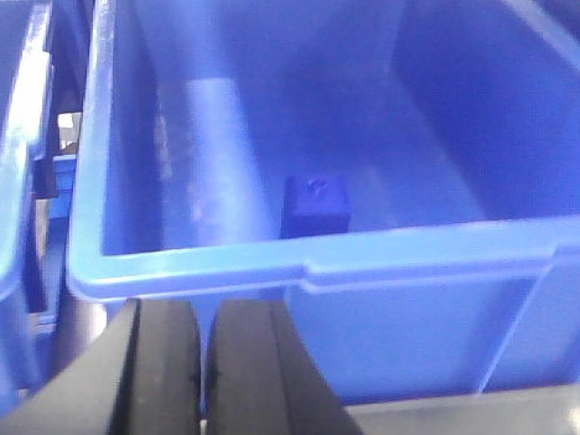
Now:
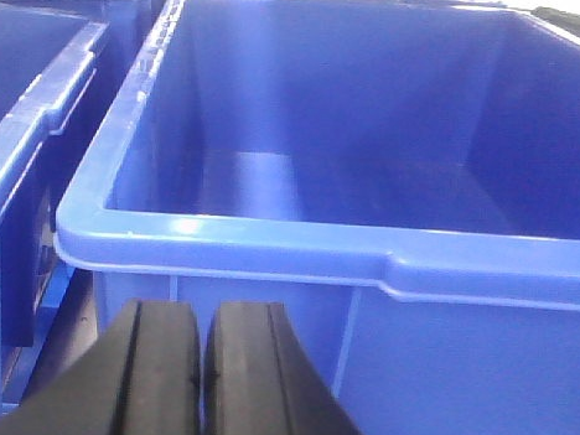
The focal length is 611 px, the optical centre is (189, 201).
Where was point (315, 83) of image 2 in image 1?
[250, 10]
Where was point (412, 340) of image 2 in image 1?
[330, 305]
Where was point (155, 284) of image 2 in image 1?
hidden
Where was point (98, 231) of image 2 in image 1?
[100, 278]
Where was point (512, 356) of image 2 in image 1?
[400, 304]
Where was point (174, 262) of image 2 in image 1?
[157, 289]
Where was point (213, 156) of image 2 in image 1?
[166, 90]
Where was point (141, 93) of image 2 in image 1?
[103, 110]
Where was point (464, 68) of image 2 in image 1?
out of view
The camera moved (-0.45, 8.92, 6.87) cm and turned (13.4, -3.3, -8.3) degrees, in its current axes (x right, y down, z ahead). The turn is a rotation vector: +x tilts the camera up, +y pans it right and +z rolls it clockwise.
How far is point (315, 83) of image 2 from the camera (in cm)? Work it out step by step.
Same point in image 1: (250, 10)
Lens distortion: small
Without the rotation = (250, 10) rotated by (-13.4, 3.3, 8.3) degrees = (298, 170)
Disparity in y = 170 - 83 = 87 px
Pixels from centre = 170 - 201 = -31 px
Depth = (focal length * move down - pixels from centre * move ahead) / disparity = (611 * 8.92 - (-31) * 6.87) / 87 = (5450.12 - (-212.97)) / 87 = 5663.09 / 87 = 65.1 cm
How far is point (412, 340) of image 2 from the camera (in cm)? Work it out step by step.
Same point in image 1: (330, 305)
Lens distortion: small
Without the rotation = (330, 305) rotated by (-13.4, 3.3, 8.3) degrees = (351, 488)
Disparity in y = 488 - 340 = 148 px
Pixels from centre = 488 - 201 = 287 px
Depth = (focal length * move down - pixels from centre * move ahead) / disparity = (611 * 8.92 - 287 * 6.87) / 148 = (5450.12 - 1971.69) / 148 = 3478.43 / 148 = 23.5 cm
